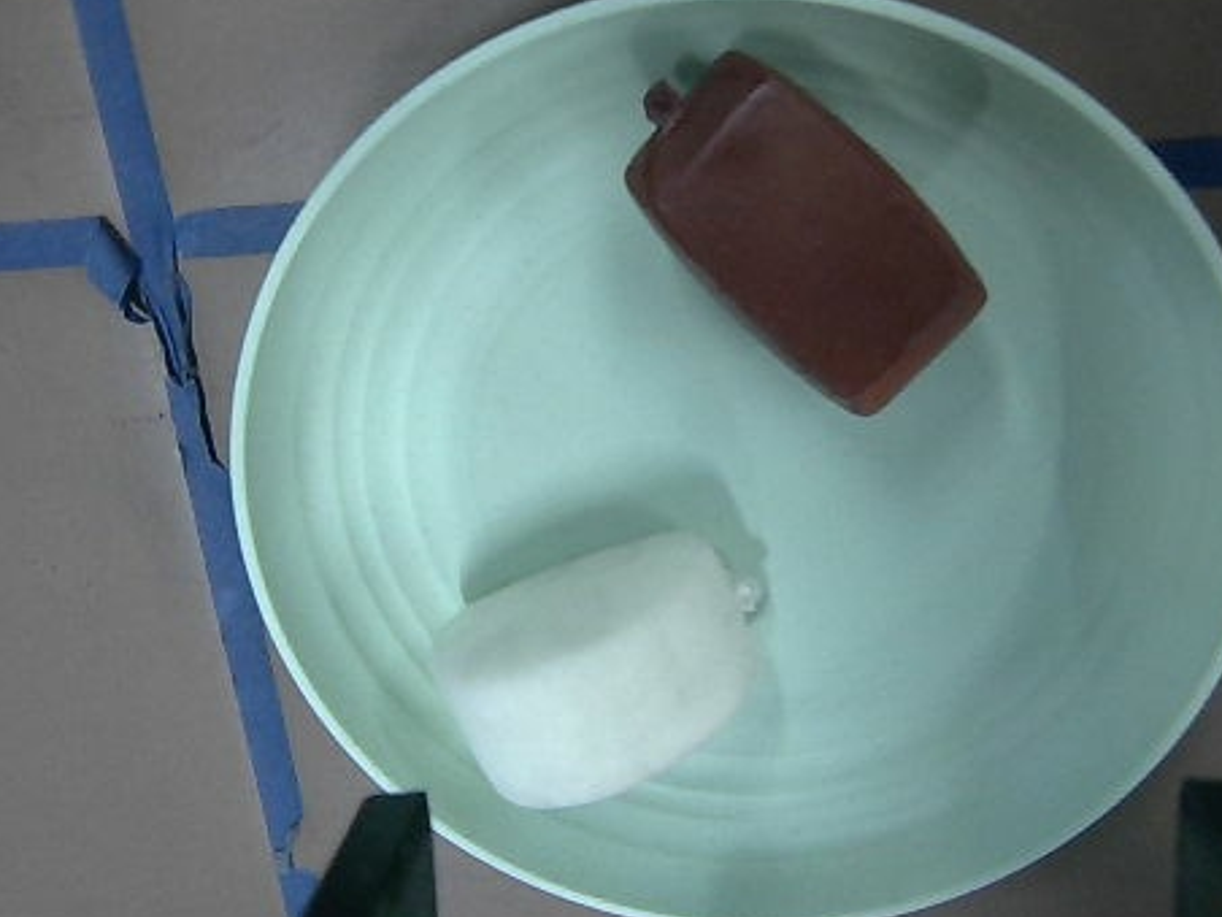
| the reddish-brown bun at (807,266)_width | 1.4 in |
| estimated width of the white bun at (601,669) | 2.4 in |
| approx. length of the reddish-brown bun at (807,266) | 2.6 in |
